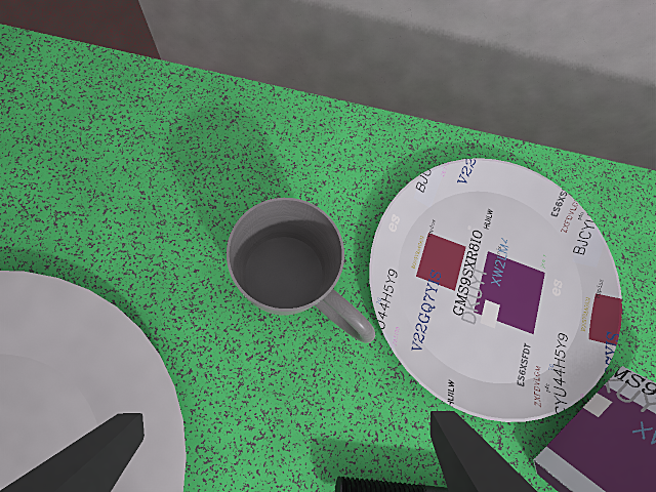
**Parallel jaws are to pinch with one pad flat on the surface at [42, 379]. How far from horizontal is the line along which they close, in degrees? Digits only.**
90

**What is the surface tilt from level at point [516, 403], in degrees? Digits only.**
25

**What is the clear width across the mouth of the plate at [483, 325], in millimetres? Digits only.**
201

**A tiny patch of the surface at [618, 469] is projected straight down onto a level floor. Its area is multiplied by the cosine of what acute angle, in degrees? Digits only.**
50

